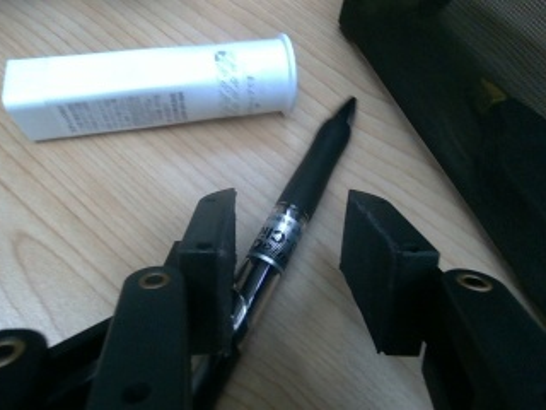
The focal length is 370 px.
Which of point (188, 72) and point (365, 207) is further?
point (188, 72)

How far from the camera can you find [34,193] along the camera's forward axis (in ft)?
0.366

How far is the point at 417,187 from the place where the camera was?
0.133 metres

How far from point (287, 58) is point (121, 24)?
79 millimetres

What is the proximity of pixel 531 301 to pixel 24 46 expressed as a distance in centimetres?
19.9

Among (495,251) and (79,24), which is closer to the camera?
(495,251)

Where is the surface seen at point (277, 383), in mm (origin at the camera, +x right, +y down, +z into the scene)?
(1, 47, 98)

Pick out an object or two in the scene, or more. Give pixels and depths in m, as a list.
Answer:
- black pen [299, 200]: 0.115 m

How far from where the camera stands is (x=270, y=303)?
0.107 metres

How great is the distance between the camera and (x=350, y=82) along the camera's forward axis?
152 millimetres

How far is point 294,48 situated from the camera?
157mm

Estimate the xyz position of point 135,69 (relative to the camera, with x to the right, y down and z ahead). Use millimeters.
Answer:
(-43, -42, 112)

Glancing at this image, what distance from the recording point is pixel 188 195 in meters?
0.119

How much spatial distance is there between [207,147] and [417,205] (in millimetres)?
75

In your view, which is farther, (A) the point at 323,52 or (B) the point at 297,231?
(A) the point at 323,52

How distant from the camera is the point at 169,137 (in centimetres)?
12.8

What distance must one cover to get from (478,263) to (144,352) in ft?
0.365

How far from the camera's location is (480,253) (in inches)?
4.89
